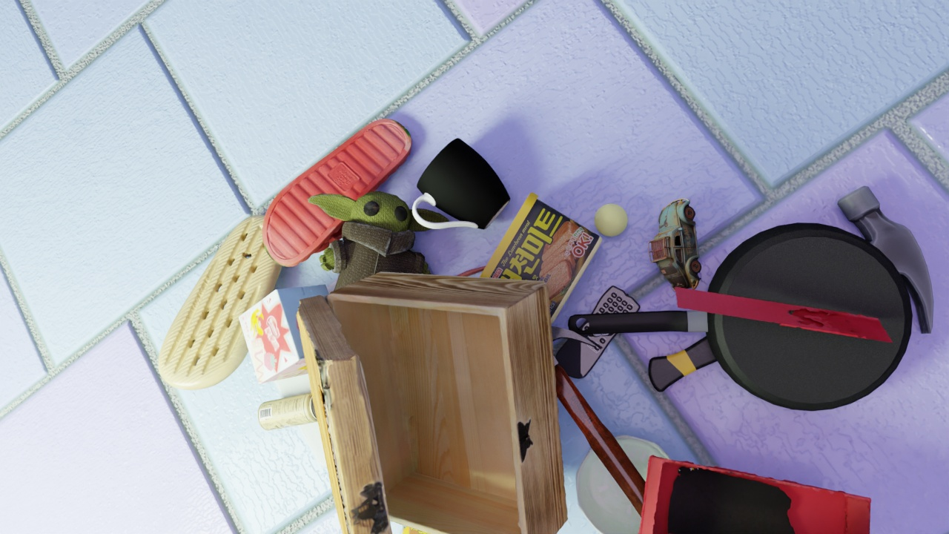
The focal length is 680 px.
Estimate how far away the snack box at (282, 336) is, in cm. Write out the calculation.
Edges: (283, 288), (283, 377)
Physical size ~ 11.1 cm
Size in pixels = 377 - 288 = 89 px
Distance from the camera = focal length * physical size / size in pixels = 680 * 11.1 / 89 = 84.8 cm
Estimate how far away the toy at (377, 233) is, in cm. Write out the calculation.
Edges: (320, 264), (428, 264)
Physical size ~ 13.4 cm
Size in pixels = 428 - 320 = 108 px
Distance from the camera = focal length * physical size / size in pixels = 680 * 13.4 / 108 = 84.4 cm
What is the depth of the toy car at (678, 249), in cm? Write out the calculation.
Edges: (675, 200), (686, 288)
Physical size ~ 10.4 cm
Size in pixels = sqrt((686 - 675)**2 + (288 - 200)**2) = 89 px
Distance from the camera = focal length * physical size / size in pixels = 680 * 10.4 / 89 = 79.5 cm
